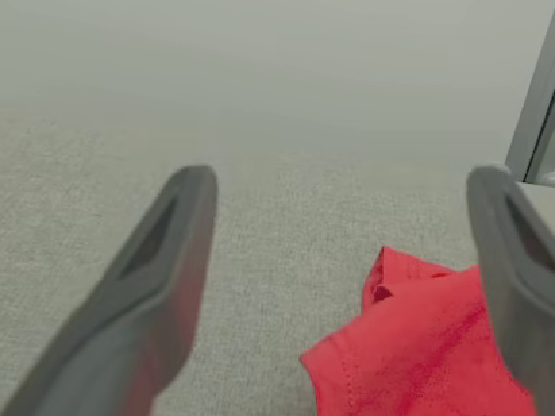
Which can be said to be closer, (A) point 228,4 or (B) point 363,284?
(B) point 363,284

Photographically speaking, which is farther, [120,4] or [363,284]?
[120,4]

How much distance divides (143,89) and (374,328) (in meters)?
0.59

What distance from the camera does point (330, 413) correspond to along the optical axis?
212 mm

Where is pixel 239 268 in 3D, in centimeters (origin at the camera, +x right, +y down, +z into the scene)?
(-1.8, 2.8, 33.2)

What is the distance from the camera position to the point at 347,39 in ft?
2.33

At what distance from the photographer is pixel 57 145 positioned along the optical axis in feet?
1.39

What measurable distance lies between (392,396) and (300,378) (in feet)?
0.17

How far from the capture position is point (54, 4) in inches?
28.73

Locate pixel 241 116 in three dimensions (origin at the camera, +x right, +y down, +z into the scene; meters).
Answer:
(-0.041, -0.106, 0.769)

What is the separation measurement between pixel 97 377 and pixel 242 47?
0.68 meters

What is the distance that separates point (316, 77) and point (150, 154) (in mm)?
350

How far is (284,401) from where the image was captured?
265mm

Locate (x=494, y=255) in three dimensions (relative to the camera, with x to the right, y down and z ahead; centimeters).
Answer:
(2.9, 0.6, 8.8)

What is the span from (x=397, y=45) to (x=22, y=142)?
0.42m

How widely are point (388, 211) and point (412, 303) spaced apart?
159 mm

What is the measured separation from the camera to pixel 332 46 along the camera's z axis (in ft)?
2.35

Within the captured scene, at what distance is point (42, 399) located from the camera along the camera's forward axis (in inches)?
2.78

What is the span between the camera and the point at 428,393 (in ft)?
0.80

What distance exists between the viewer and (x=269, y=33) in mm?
716
